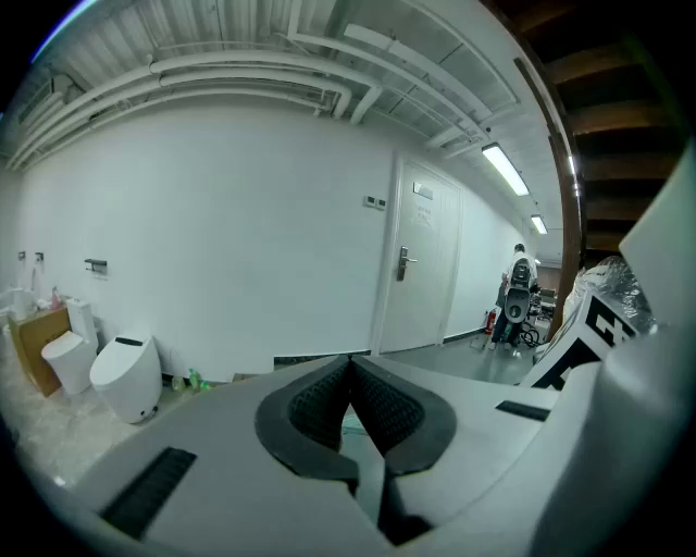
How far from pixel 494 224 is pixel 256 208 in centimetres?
380.8

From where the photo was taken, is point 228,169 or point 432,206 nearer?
point 228,169

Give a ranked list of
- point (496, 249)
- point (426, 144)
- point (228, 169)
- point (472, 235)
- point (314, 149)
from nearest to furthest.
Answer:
point (228, 169), point (314, 149), point (426, 144), point (472, 235), point (496, 249)

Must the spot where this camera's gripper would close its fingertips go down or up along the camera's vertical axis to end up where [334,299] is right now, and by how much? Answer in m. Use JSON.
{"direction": "down", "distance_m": 0.159}

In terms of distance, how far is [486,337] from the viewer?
2486 mm

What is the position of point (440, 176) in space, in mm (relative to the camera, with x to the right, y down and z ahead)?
(1271, -1373, 1858)

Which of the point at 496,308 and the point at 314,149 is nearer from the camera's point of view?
the point at 314,149

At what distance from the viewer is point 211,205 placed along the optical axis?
1065 millimetres

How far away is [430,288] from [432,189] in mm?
1282

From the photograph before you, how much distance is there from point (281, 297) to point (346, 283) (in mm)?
613

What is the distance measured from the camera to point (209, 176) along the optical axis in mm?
1018

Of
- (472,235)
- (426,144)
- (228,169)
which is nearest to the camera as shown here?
(228,169)

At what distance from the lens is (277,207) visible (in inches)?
49.84

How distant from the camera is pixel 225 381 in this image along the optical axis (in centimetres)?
125.6

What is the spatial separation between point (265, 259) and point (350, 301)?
875mm

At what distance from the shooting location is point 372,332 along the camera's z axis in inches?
68.87

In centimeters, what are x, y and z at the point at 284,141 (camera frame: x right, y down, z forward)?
(-57.5, -123.5, 119.1)

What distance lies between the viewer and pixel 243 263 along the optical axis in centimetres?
122.6

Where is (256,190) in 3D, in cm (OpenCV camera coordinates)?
(-76.7, -72.7, 118.3)

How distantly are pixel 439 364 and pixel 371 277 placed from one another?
4.531 ft

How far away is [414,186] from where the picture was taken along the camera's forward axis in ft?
5.67

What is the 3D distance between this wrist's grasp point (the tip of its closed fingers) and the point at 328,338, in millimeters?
1585

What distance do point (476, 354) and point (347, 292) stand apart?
2212 mm

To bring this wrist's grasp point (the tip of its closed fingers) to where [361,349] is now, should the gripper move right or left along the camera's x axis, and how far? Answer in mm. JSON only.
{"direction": "right", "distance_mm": 147}

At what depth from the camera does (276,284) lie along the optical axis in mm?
1344

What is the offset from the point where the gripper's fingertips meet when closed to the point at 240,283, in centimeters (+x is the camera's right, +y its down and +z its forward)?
(-90.3, -0.3, 112.8)

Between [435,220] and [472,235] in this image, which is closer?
[435,220]
